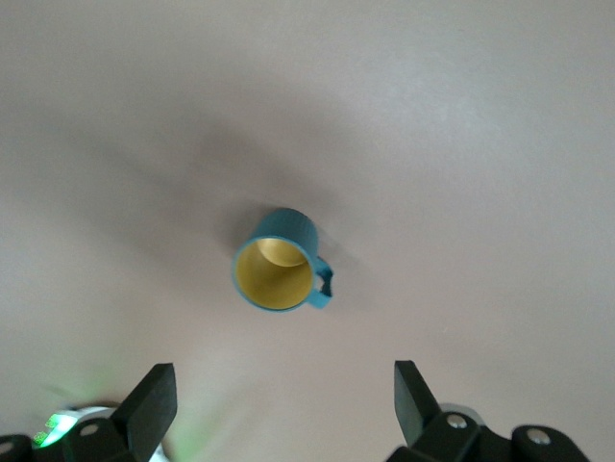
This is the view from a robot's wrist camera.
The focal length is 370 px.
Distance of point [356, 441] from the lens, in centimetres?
54.9cm

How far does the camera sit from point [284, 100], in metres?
0.389m

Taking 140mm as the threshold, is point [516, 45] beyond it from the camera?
yes

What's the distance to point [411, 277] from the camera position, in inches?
17.6in

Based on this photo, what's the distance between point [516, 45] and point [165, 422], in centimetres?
41.4cm

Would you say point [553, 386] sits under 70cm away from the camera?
yes

